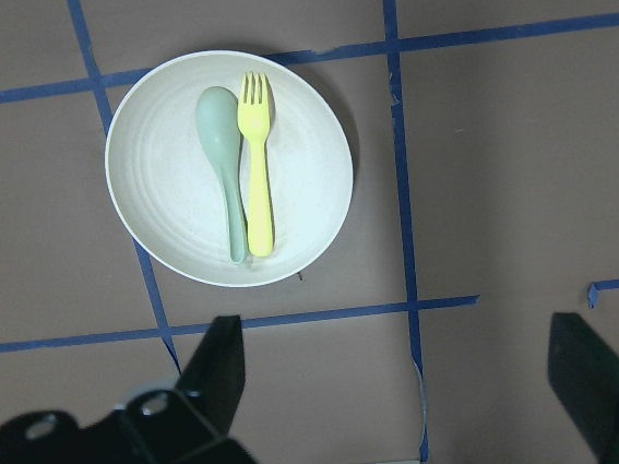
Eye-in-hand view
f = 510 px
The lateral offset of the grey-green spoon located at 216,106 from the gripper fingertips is 13.2cm left.
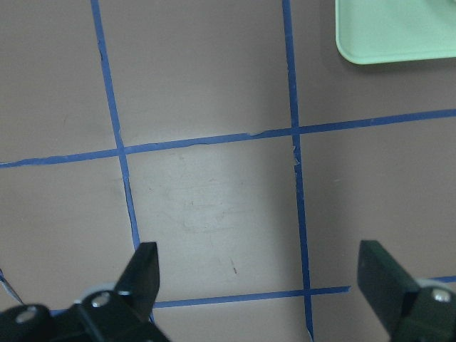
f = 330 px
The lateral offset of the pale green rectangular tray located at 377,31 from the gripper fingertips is 16.2cm right.
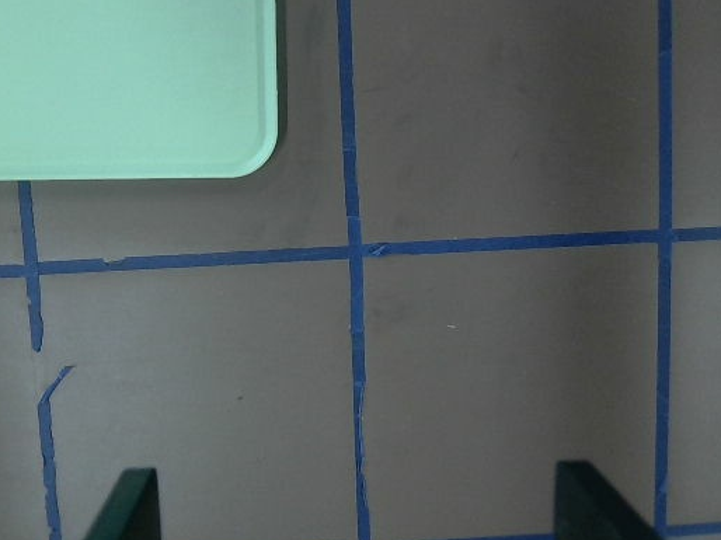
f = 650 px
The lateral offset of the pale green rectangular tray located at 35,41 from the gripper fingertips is 20.9cm left.
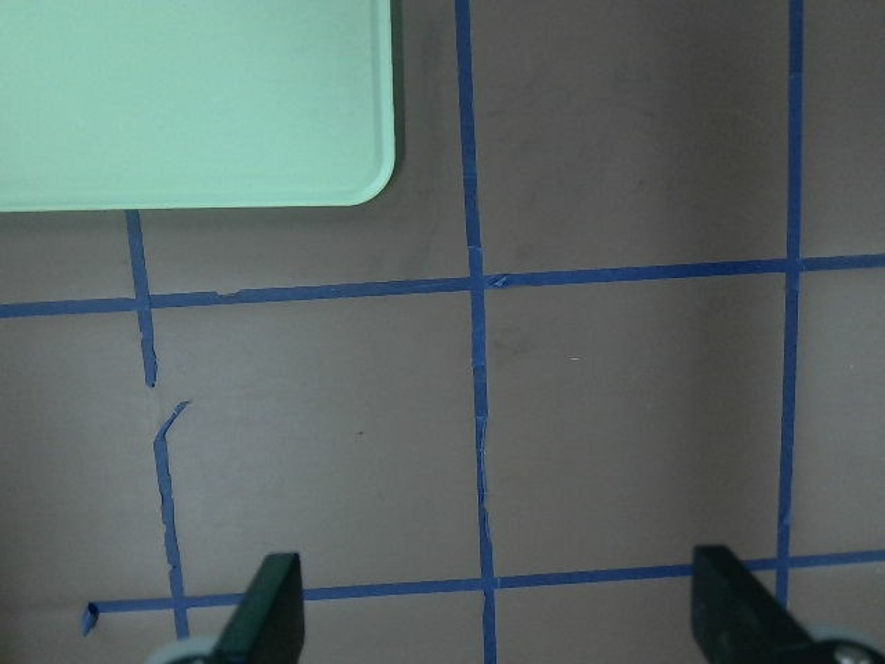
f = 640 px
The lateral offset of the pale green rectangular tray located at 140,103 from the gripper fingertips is 22.6cm left.
